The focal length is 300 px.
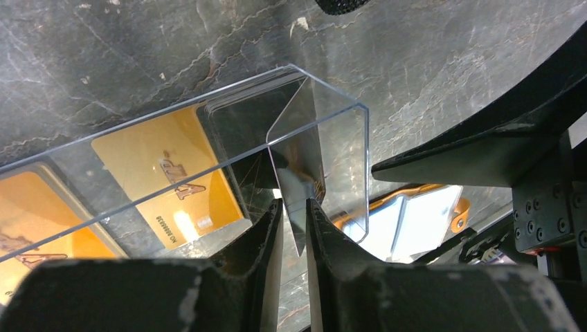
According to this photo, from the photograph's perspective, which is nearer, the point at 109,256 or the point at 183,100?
the point at 183,100

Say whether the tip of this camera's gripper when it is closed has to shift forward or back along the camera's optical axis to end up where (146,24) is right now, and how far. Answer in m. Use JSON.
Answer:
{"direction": "back", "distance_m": 0.024}

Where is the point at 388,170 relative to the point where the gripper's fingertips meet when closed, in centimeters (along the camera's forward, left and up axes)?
(2.6, -5.5, 1.7)

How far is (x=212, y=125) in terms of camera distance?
160 millimetres

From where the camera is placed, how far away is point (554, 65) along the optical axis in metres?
0.111

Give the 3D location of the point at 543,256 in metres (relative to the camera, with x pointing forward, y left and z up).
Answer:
(0.142, -0.117, -0.043)

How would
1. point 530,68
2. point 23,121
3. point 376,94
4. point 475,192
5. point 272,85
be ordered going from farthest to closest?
point 475,192 > point 530,68 > point 376,94 > point 272,85 > point 23,121

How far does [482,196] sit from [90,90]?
43.2cm

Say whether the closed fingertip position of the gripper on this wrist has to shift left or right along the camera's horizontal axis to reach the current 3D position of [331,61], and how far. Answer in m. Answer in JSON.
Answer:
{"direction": "right", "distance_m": 0.021}

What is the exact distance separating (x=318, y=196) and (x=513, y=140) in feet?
0.317

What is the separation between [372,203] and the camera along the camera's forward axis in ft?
0.903

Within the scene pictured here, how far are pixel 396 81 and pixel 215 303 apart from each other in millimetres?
204

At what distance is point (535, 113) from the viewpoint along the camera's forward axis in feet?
0.375

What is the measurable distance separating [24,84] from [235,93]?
0.086 metres

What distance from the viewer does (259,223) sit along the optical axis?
0.355ft

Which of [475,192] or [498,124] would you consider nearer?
[498,124]

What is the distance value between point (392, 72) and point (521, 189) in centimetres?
10.4

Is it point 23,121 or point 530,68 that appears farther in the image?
point 530,68

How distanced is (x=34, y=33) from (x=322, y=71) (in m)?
0.131

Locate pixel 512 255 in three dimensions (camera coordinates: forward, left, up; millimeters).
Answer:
(466, -336, -138)

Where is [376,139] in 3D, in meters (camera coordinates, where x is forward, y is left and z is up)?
(0.233, -0.060, 0.022)

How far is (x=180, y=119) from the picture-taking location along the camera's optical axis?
15.2 cm

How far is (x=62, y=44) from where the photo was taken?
0.381ft

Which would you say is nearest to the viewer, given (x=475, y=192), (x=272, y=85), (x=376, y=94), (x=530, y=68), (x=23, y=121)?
(x=23, y=121)

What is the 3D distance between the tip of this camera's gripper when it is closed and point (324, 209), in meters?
0.107

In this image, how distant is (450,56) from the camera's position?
0.725ft

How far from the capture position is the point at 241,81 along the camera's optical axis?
0.519ft
